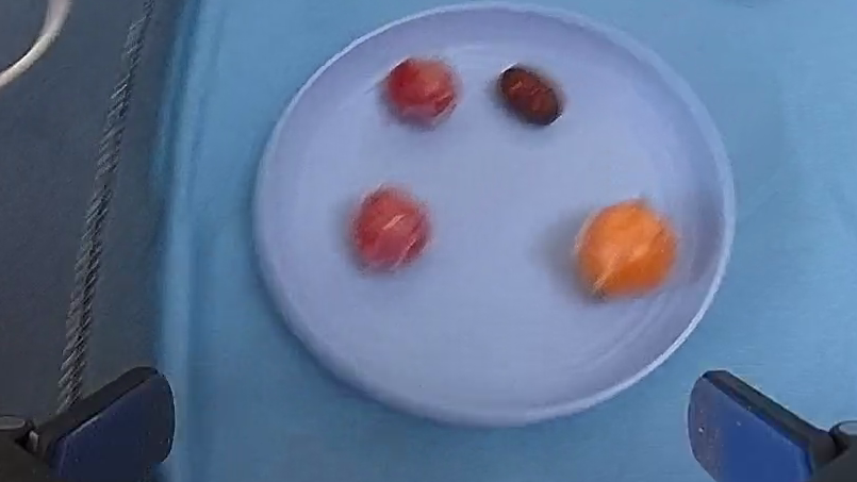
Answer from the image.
Q: Which would hide a smaller part of the camera image when carried close to the lens, the pale blue plate at x=512, y=337 or the orange at x=624, y=249?
A: The orange
Q: Which of the pale blue plate at x=512, y=337 or the orange at x=624, y=249 would throw a shadow covering less area if both stood equally far from a single light?
A: The orange
